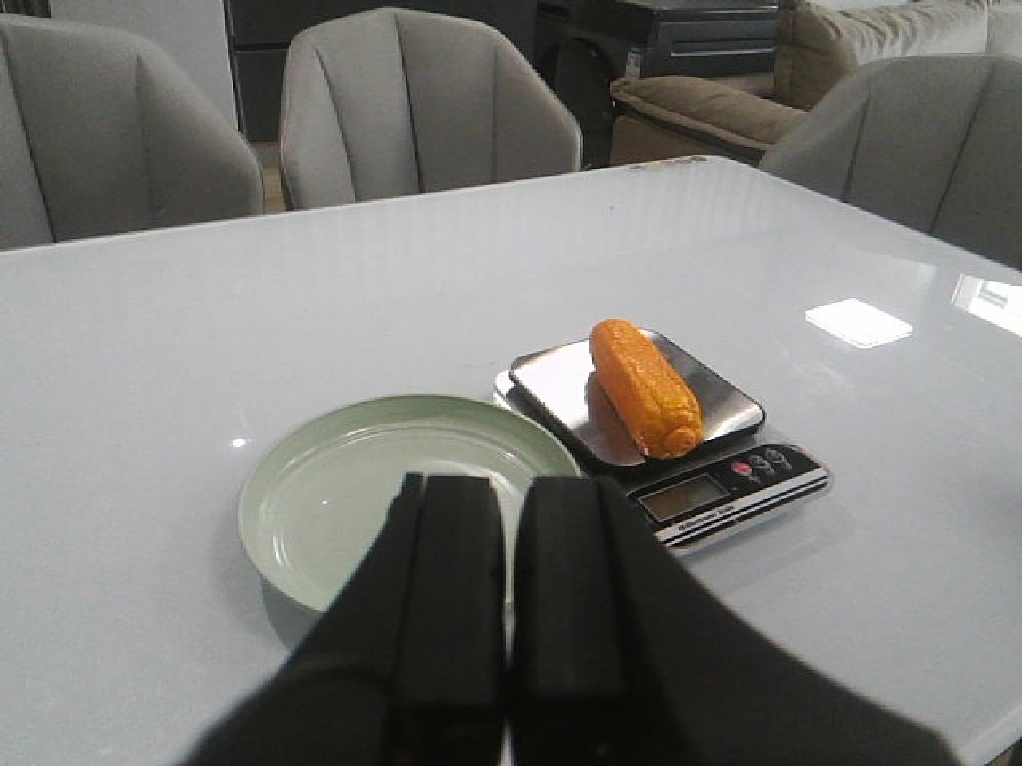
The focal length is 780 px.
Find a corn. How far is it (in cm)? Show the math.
Pixel: (650, 398)
Endpoints: (614, 404), (675, 369)
Size in pixels = sqrt((675 - 614)^2 + (404 - 369)^2) = 70 px
True size: about 4.4 cm
Distance = focal length * true size / size in pixels = 780 * 4.4 / 70 = 49.0 cm
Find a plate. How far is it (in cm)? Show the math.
Pixel: (316, 495)
Endpoints: (242, 538), (552, 439)
Size in pixels = sqrt((552 - 242)^2 + (538 - 439)^2) = 325 px
True size: about 19.5 cm
Distance = focal length * true size / size in pixels = 780 * 19.5 / 325 = 46.8 cm
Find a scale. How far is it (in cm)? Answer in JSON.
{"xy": [743, 477], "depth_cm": 49.0}
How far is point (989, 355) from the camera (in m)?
0.686
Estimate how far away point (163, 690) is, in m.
0.371
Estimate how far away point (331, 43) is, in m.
1.177
